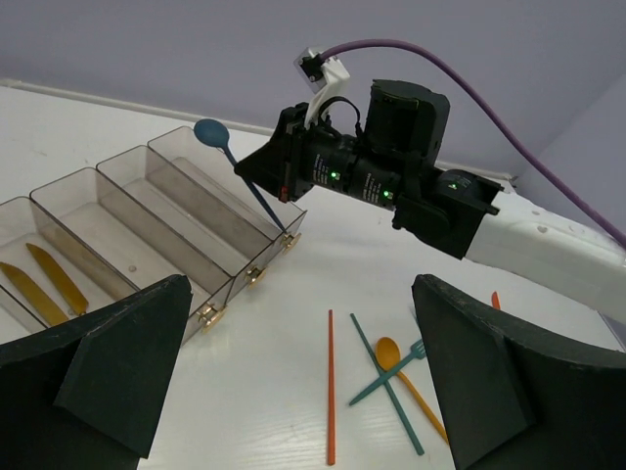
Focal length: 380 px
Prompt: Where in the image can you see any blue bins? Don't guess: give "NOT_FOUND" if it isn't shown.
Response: NOT_FOUND

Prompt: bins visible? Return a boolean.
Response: true

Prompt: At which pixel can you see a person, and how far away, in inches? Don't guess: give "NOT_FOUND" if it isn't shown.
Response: NOT_FOUND

